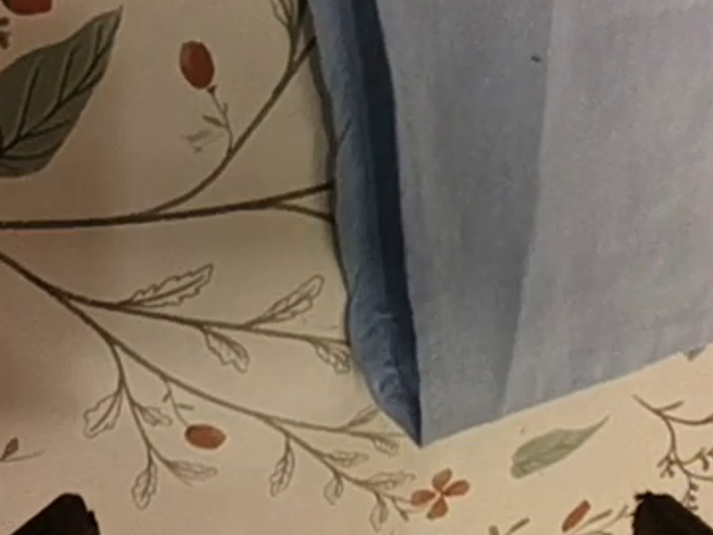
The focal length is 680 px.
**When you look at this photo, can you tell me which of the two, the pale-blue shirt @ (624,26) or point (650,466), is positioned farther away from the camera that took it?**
point (650,466)

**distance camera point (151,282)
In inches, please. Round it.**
roughly 5 inches

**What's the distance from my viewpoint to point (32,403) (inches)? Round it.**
roughly 5 inches

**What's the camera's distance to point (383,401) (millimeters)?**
roughly 137 millimeters

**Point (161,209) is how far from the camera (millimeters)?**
roughly 113 millimeters

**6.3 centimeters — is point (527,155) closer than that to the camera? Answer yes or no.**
no

